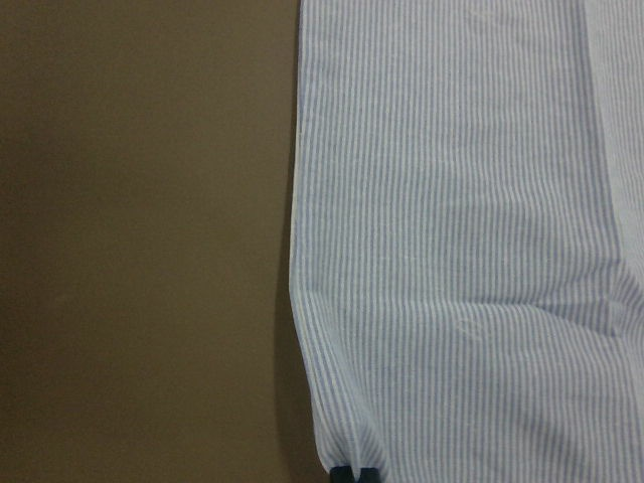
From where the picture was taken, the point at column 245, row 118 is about 7 in away.
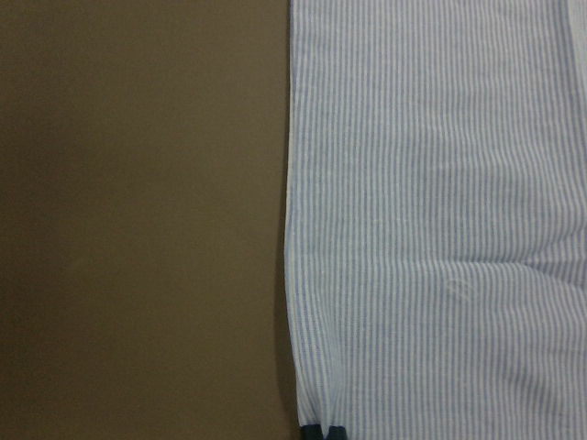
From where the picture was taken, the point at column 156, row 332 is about 6 in away.
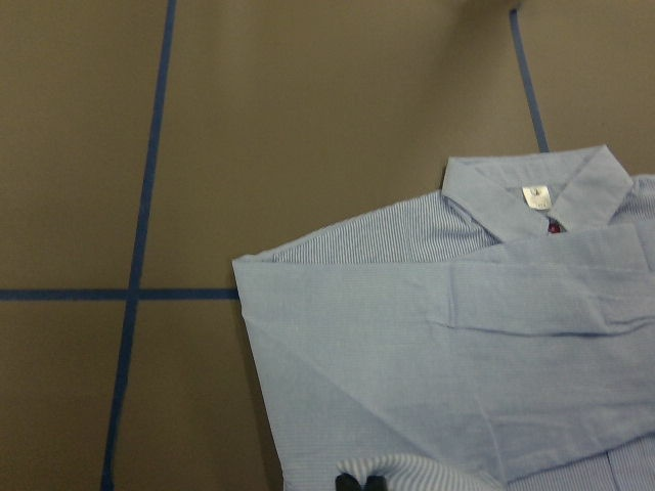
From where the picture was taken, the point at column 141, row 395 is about 15 in away.
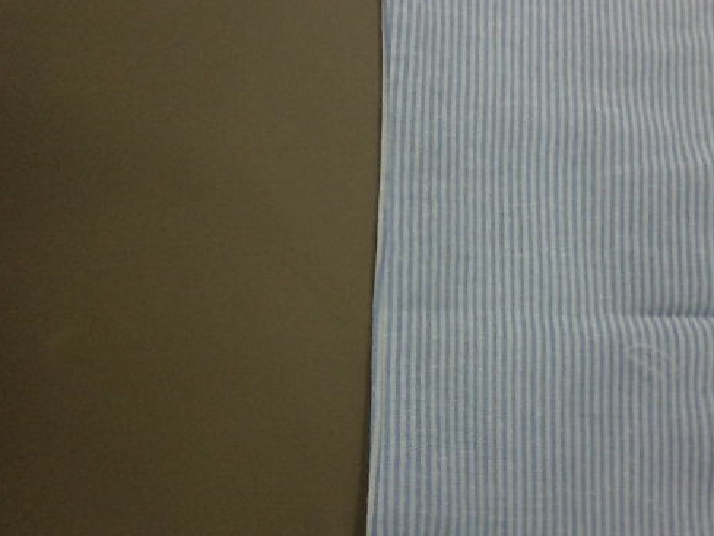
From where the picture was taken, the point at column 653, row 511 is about 7 in away.
